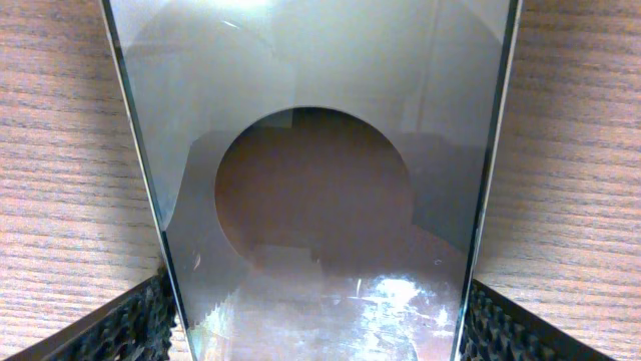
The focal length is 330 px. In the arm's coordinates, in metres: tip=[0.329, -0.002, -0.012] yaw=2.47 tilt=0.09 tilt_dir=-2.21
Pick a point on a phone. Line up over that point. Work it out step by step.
Phone: at (314, 106)
Spot straight below the gripper: (320, 296)
Offset right in the picture ≈ -0.002 m
Offset up in the picture ≈ 0.055 m
Picture right, in the arm's axes = (cos(yaw), sin(yaw)) = (cos(2.47), sin(2.47)) = (-0.783, 0.622)
Picture up, in the arm's axes = (-sin(yaw), cos(yaw)) = (-0.622, -0.783)
Move = offset right × picture right + offset up × picture up = -0.002 × (-0.783, 0.622) + 0.055 × (-0.622, -0.783) = (-0.033, -0.044) m
New position = tip + move = (0.329, -0.002) + (-0.033, -0.044) = (0.296, -0.046) m
Length of the move = √((-0.033)² + (-0.044)²) = 0.055 m
Already lined up (within 0.02 m)? 0.055 ≥ 0.02, so no
